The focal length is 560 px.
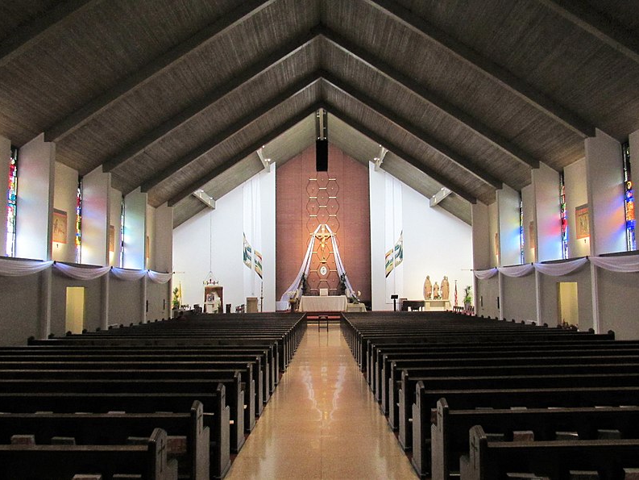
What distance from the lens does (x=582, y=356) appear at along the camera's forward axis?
5746mm

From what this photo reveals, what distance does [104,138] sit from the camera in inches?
476

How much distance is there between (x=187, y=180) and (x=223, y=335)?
9611 millimetres

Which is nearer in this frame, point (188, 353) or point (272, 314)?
point (188, 353)

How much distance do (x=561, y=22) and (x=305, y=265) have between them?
643 inches

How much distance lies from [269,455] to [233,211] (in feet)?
65.0

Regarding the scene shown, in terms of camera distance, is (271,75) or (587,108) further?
(271,75)

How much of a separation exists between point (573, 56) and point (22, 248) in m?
10.1

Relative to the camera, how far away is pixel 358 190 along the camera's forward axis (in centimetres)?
2487

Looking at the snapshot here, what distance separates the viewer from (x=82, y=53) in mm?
8945

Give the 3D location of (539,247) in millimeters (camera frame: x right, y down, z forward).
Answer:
(5298, 174, 13492)

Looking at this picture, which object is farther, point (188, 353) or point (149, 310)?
point (149, 310)

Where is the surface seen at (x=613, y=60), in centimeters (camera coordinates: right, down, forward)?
(450, -275, 857)

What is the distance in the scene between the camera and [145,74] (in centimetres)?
1034

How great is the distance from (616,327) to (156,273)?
12.5m

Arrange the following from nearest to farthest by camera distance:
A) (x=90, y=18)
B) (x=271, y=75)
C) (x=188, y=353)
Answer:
(x=188, y=353)
(x=90, y=18)
(x=271, y=75)

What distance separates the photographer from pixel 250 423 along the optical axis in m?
5.36

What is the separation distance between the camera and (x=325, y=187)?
2487 cm

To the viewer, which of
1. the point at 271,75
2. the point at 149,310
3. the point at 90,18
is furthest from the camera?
the point at 149,310

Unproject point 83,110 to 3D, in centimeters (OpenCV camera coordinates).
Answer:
(-435, -239, 1032)

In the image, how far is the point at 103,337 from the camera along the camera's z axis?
8781 mm

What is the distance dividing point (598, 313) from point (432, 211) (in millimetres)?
13365

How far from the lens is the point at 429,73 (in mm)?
12234
